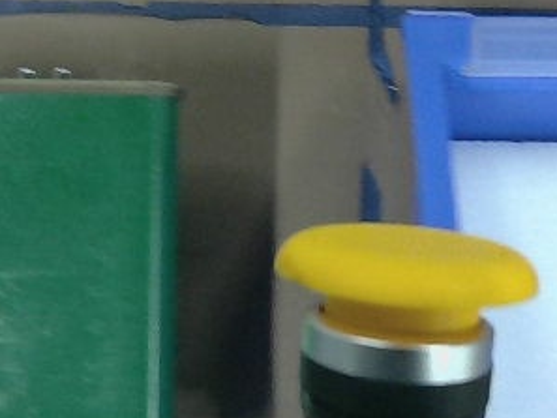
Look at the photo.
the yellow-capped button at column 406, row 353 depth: 13.4 cm
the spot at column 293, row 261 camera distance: 14.7 cm
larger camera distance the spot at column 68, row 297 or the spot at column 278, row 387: the spot at column 278, row 387
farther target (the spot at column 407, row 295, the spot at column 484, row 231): the spot at column 484, row 231
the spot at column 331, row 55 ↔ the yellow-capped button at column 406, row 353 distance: 29.1 cm
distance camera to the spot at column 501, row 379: 38.0 cm
